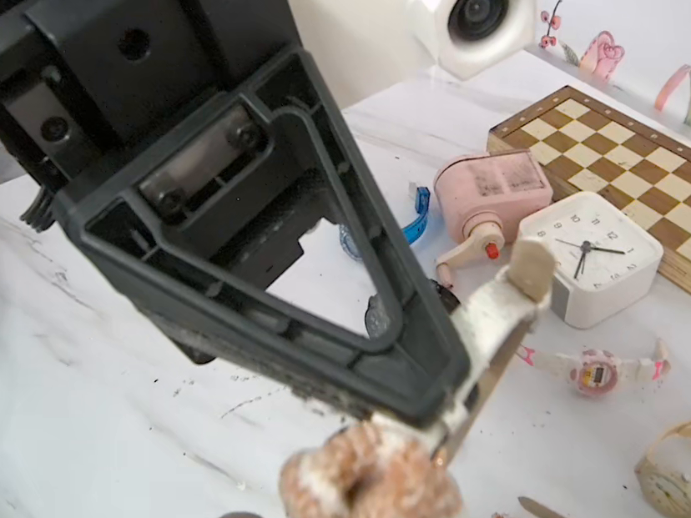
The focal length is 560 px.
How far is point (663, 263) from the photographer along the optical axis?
456 mm

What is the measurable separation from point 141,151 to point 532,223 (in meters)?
0.398

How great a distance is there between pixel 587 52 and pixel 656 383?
44.5 centimetres

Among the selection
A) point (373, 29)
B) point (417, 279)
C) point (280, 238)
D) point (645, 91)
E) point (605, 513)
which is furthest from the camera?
point (645, 91)

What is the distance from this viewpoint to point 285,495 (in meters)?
0.091

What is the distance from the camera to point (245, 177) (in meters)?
0.120

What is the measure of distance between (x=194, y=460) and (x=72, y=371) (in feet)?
0.430

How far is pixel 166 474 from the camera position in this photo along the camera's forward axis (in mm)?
391

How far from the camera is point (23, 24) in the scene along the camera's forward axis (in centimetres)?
10.4

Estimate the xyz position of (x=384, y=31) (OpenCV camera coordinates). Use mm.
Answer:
(11, -61, 154)

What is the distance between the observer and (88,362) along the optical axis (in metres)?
0.452

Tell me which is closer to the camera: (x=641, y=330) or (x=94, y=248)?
(x=94, y=248)

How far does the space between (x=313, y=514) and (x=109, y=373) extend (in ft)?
1.324

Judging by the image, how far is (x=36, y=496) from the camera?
1.271ft

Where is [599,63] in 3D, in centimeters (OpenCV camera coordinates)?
(31.8, -23.1, 68.2)

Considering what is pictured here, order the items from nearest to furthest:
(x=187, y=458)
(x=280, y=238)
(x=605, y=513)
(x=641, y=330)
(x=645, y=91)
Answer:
(x=280, y=238) → (x=605, y=513) → (x=187, y=458) → (x=641, y=330) → (x=645, y=91)

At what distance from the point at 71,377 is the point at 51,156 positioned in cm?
37.9

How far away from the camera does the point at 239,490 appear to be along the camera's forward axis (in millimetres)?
380

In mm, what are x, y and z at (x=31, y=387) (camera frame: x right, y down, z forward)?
(-242, 89, 441)

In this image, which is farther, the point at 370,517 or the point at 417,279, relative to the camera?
the point at 417,279

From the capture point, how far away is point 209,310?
0.358ft

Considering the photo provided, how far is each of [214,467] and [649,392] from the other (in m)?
0.303

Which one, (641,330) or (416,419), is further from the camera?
(641,330)
